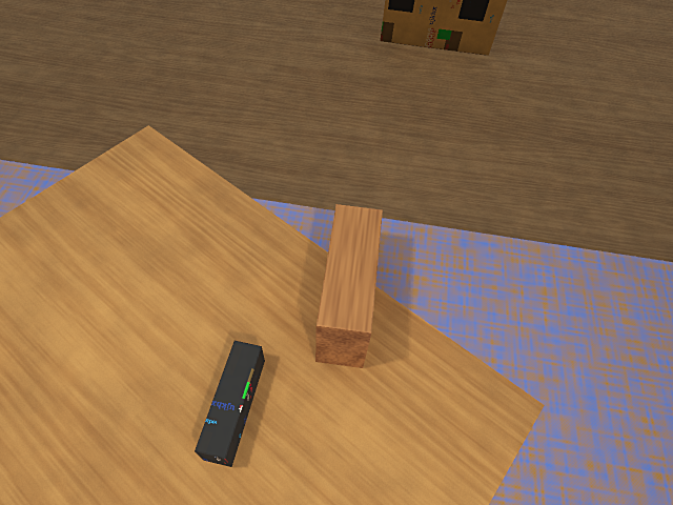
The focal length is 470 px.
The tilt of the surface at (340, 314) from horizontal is 0°.
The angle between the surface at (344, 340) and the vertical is 0°.
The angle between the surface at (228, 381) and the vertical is 90°.
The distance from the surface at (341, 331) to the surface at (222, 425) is 10.9 cm.
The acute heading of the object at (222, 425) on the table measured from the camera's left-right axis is 78°.
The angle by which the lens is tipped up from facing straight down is 34°.
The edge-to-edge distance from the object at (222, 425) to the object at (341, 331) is 4.3 cm.
